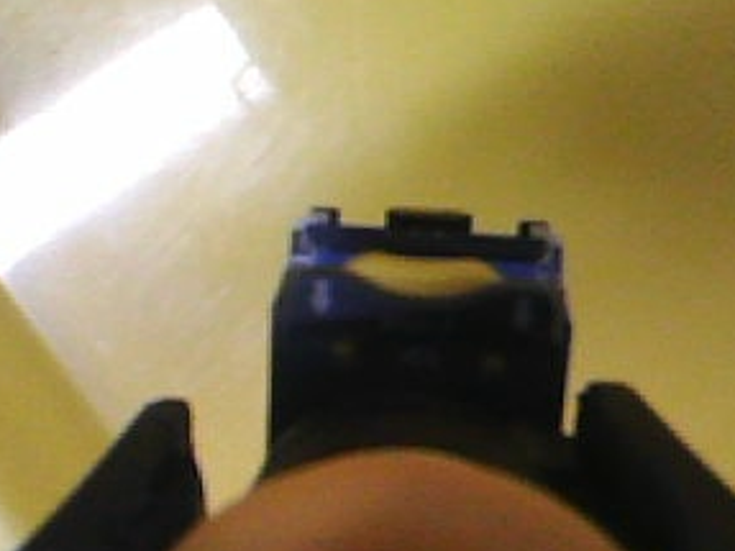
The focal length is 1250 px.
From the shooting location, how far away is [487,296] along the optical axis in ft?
0.39

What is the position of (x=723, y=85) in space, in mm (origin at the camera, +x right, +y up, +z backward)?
(68, 36, -235)

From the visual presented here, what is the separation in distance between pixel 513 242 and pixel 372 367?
21 mm

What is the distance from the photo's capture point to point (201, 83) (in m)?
0.24

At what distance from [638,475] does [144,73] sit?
16.5 centimetres

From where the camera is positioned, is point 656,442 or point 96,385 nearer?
point 656,442

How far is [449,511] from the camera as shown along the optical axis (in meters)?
0.09

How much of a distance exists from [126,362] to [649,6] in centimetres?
12.2

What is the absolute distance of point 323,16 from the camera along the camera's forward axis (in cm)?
23.7

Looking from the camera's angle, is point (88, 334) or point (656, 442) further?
point (88, 334)

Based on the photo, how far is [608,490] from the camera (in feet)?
0.34

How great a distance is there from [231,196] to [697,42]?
9.4cm

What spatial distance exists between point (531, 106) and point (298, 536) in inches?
6.32

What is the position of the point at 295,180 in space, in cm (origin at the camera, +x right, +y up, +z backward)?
(-1.4, 1.8, -24.2)

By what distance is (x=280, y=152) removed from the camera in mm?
241

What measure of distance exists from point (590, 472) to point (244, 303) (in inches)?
5.79

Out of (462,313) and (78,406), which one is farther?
(78,406)

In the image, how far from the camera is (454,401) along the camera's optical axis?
4.65 inches

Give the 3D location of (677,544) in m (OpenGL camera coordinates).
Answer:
(0.021, -0.018, -0.088)

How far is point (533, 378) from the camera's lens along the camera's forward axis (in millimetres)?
118

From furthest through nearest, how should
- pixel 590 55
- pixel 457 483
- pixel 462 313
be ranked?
pixel 590 55 > pixel 462 313 > pixel 457 483

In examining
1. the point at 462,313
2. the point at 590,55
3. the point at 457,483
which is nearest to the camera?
the point at 457,483

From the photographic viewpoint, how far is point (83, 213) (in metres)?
0.24
